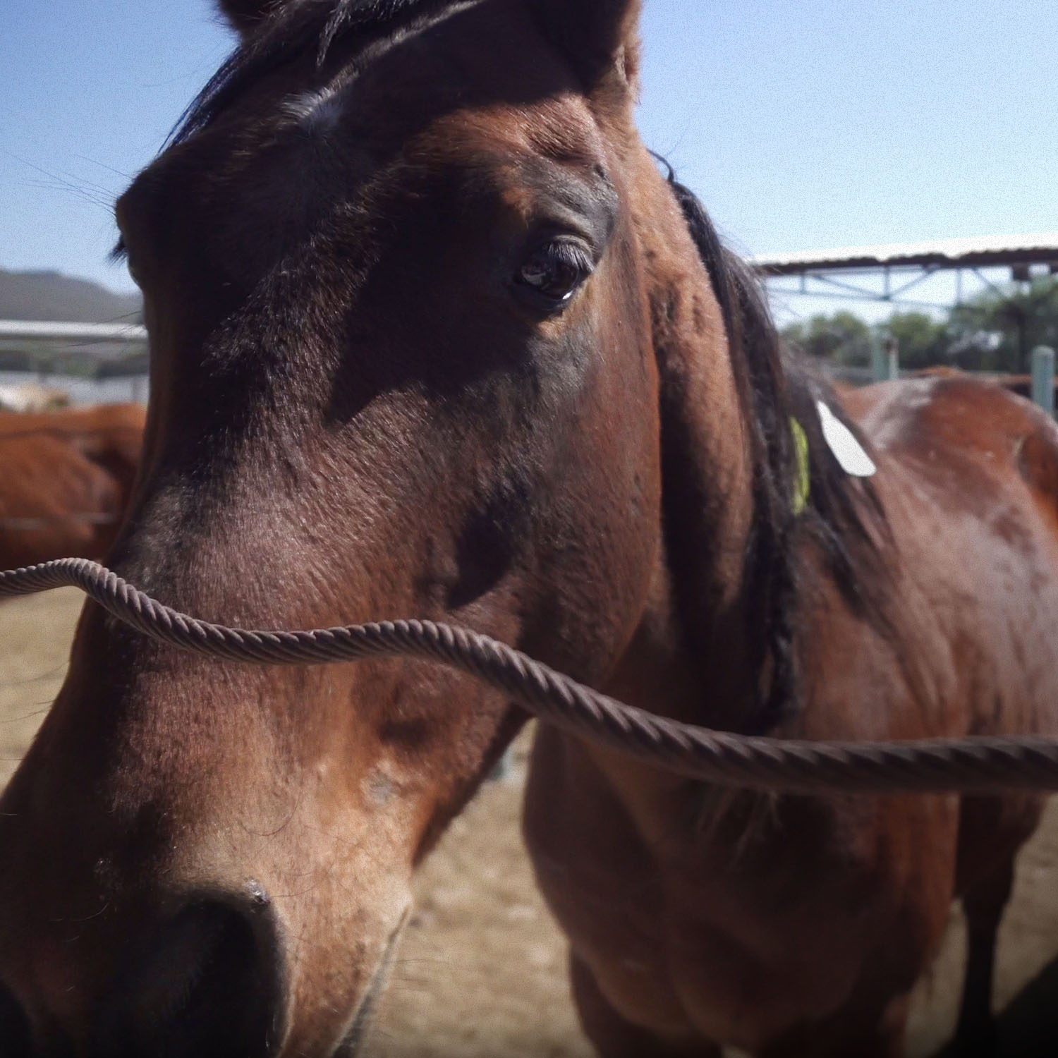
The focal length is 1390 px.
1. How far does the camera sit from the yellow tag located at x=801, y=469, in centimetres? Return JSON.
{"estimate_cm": 118.0}
